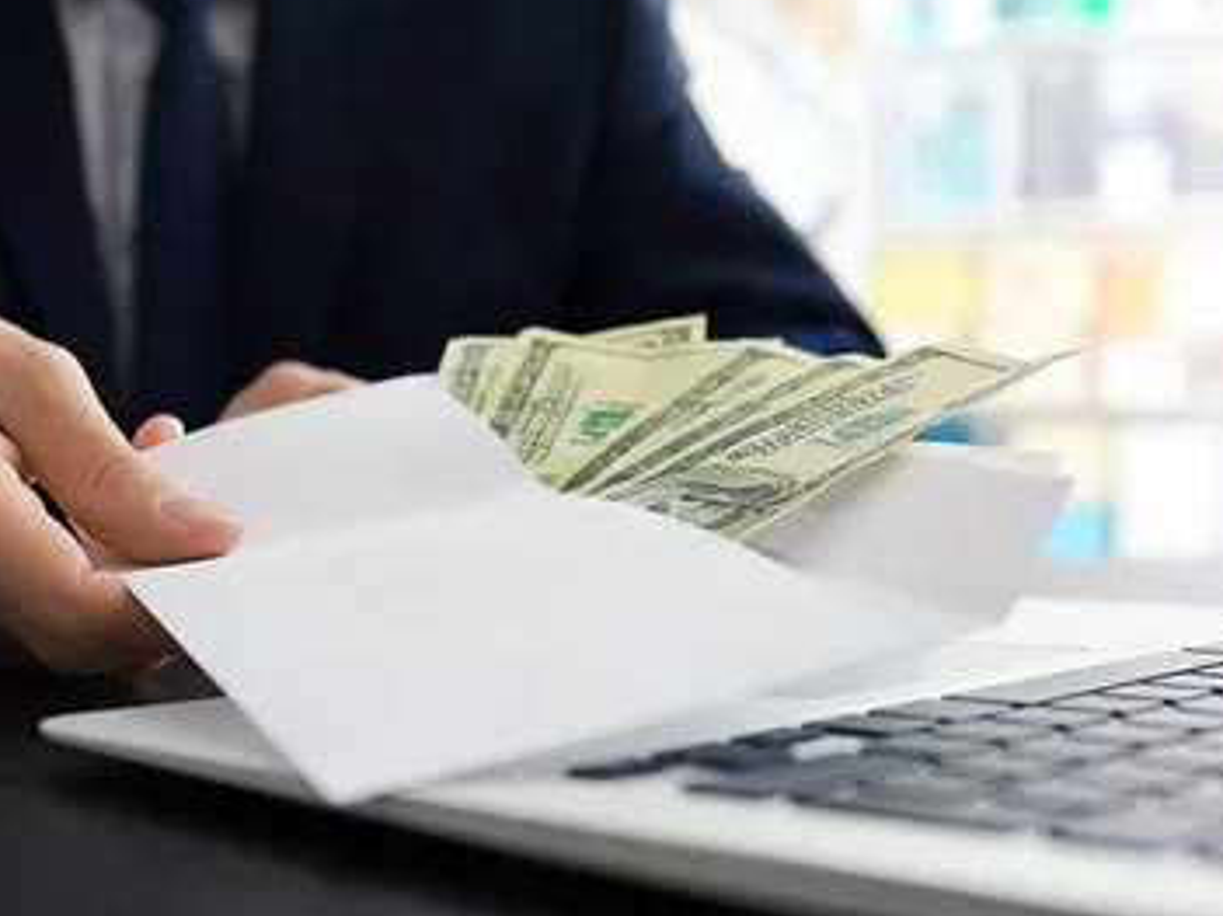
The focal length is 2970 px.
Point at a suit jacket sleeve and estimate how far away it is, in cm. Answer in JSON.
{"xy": [684, 193], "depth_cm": 127.0}
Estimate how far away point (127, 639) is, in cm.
63.9
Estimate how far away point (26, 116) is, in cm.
120.8
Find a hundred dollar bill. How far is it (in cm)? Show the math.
Position in the image: (820, 440)
Edge pixels: (618, 503), (1064, 356)
Size in the image = √((1064 − 618)² + (503 − 356)²) = 470 px
True size ≈ 10.9 cm
Depth = focal length × true size / size in the image = 2970 × 10.9 / 470 = 68.9 cm
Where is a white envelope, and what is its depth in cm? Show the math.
Position in the image: (545, 586)
Edge pixels: (141, 600), (1026, 572)
Size in the image = √((1026 − 141)² + (600 − 572)²) = 885 px
True size ≈ 17.8 cm
Depth = focal length × true size / size in the image = 2970 × 17.8 / 885 = 59.7 cm
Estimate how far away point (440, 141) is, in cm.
127.0
